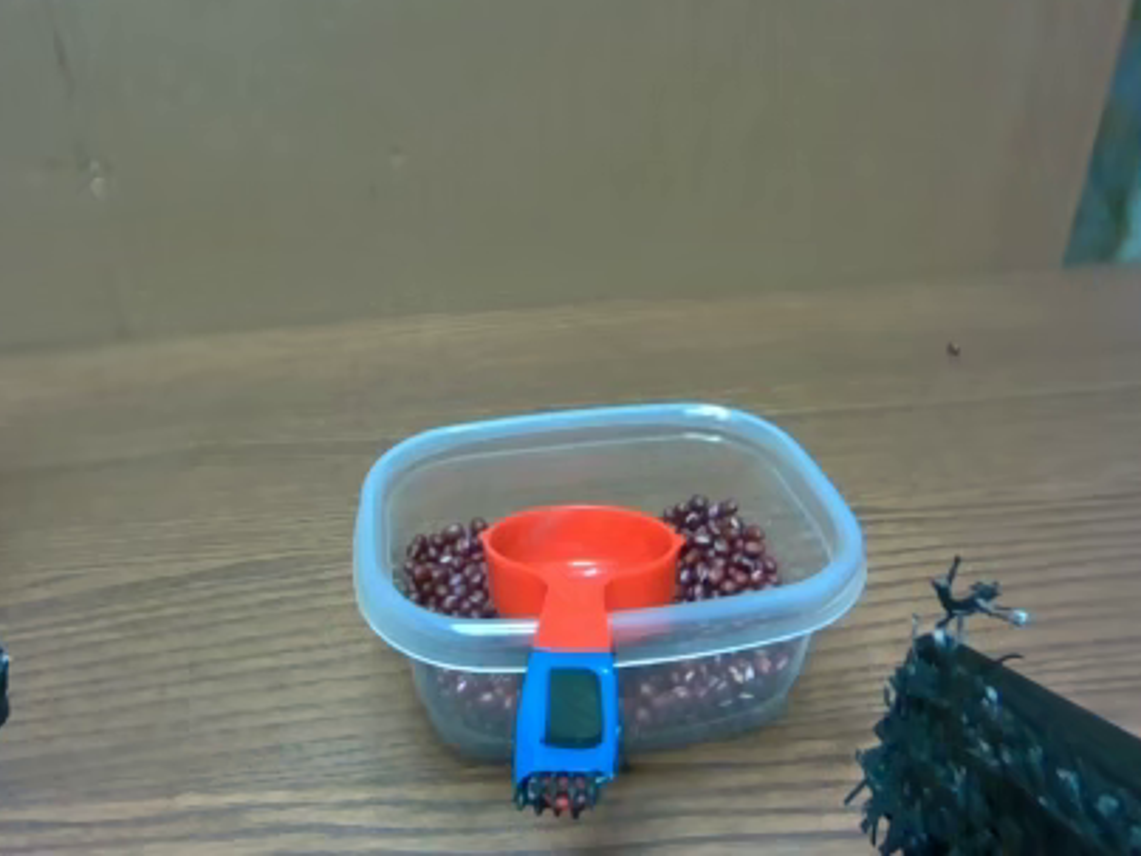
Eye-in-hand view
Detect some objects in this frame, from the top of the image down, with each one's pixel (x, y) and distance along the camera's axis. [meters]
- red measuring scoop: [569, 569]; 0.326 m
- clear plastic container: [727, 665]; 0.277 m

